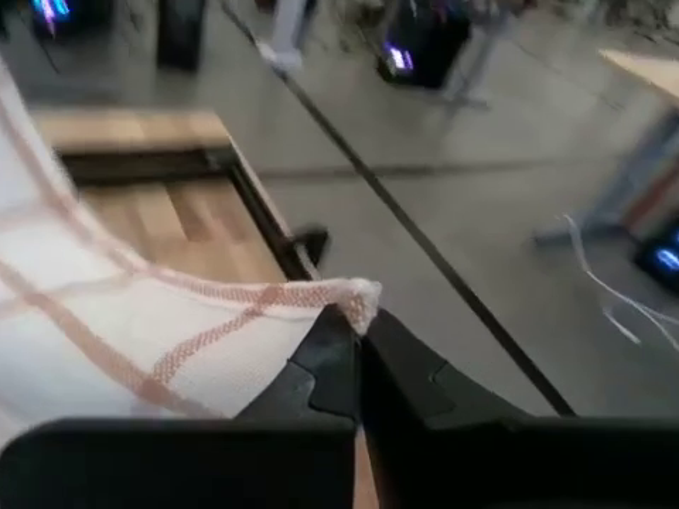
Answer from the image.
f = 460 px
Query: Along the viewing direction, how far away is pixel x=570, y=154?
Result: Roughly 3.304 metres.
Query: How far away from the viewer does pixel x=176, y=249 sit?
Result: Roughly 0.537 metres.
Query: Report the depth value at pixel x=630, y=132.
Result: Roughly 4.025 metres.
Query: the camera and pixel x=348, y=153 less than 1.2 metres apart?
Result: No.
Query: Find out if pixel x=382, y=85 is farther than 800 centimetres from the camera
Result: No.
